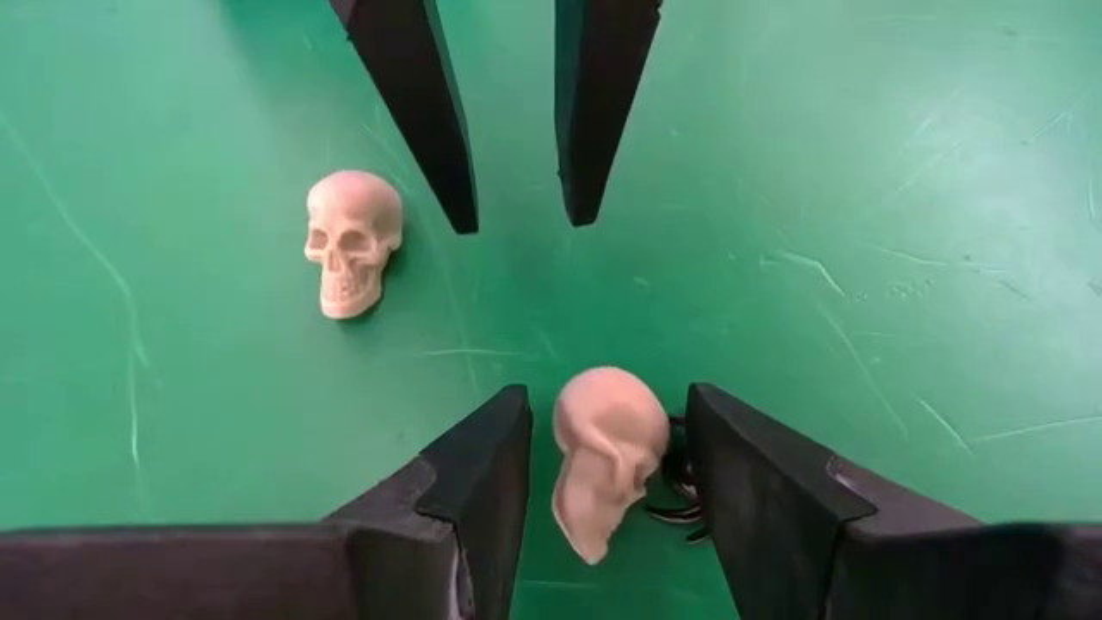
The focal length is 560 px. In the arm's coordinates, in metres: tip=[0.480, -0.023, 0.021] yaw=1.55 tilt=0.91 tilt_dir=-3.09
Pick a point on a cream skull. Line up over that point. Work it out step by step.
Cream skull: pixel (605, 457)
Going straight down, the gripper lands at: (608, 411)
Error right in the image ≈ -0.001 m
Error up in the image ≈ -0.010 m
Image right, in the arm's axes = (cos(yaw), sin(yaw)) = (cos(1.55), sin(1.55)) = (0.021, 1.000)
Image up, in the arm's axes = (-sin(yaw), cos(yaw)) = (-1.000, 0.021)
Move = error right * image right + error up * image up = -0.001 * (0.021, 1.000) + (-0.010) * (-1.000, 0.021) = (0.010, -0.001) m
Target = tip + move = (0.480, -0.023) + (0.010, -0.001) = (0.490, -0.024) m
Length of the move = sqrt(0.010^2 + (-0.001)^2) = 0.010 m
Lined up already (within 0.02 m)? 0.010 < 0.02, so yes
